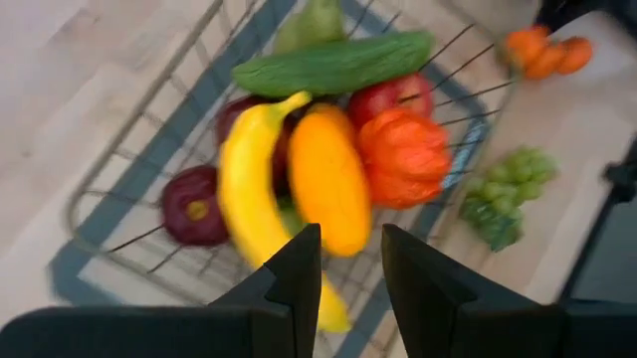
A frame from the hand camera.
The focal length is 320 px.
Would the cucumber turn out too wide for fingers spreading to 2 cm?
Yes
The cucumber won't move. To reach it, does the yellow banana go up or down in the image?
Up
